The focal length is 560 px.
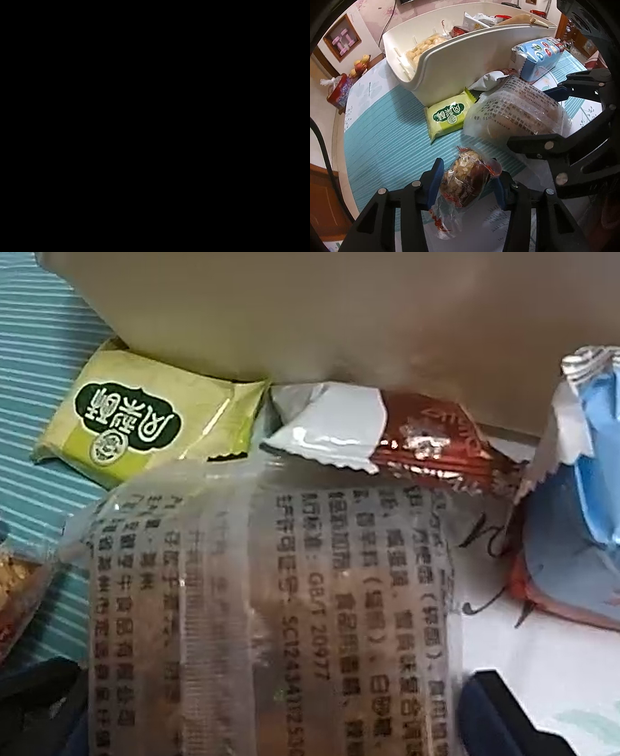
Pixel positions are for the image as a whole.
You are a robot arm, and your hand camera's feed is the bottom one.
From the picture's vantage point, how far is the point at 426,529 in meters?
0.106

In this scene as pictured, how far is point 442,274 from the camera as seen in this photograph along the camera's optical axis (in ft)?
0.227

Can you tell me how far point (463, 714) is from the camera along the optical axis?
9.7 cm

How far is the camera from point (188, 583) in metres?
0.102

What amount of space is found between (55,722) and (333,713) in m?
0.050

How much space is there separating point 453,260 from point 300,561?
0.060 m

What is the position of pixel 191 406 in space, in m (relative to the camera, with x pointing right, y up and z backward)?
(-0.027, 0.022, -0.123)

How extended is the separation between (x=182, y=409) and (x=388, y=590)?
0.061 metres

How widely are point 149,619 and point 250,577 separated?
0.069 feet

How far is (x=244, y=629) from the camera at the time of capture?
98 mm

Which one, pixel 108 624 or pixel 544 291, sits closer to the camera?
pixel 544 291

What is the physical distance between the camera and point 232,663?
0.315 feet

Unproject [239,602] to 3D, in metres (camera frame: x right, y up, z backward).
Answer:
(-0.013, -0.018, -0.100)

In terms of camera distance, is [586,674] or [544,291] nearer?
[544,291]

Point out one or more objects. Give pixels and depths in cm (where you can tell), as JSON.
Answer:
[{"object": "white divided snack organizer", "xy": [379, 268], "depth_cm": 7.2}, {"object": "white-and-red packet", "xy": [379, 440]}, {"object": "large clear wrapped pastry", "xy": [280, 685]}]

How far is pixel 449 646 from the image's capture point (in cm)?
10.0

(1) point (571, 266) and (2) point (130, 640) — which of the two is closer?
(1) point (571, 266)

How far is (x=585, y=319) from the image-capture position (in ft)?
0.227
